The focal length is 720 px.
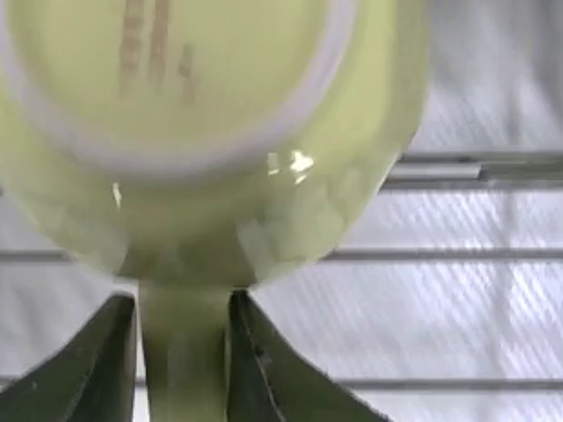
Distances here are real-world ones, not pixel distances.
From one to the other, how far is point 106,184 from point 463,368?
0.598 feet

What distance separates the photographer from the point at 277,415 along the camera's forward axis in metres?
0.084

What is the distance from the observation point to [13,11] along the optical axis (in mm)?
97

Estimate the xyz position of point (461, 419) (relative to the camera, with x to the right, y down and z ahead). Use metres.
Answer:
(0.061, 0.071, 0.250)

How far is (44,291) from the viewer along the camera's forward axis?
0.800ft

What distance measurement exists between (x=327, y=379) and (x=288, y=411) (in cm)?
1.4

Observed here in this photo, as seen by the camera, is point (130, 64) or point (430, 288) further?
point (430, 288)

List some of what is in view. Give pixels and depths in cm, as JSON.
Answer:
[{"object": "lime mug", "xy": [188, 22], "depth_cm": 9.8}]

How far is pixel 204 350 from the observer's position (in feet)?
0.432

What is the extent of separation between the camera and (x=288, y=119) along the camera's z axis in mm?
99

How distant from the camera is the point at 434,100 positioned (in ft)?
0.801

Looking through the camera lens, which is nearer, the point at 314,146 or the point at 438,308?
the point at 314,146

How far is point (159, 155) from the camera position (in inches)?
3.83

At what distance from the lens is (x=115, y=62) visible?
9.7 cm

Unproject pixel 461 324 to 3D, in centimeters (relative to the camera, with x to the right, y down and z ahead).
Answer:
(6.1, 3.9, 25.1)

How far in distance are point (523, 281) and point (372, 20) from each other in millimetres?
173

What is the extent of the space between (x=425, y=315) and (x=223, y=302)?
0.138 m
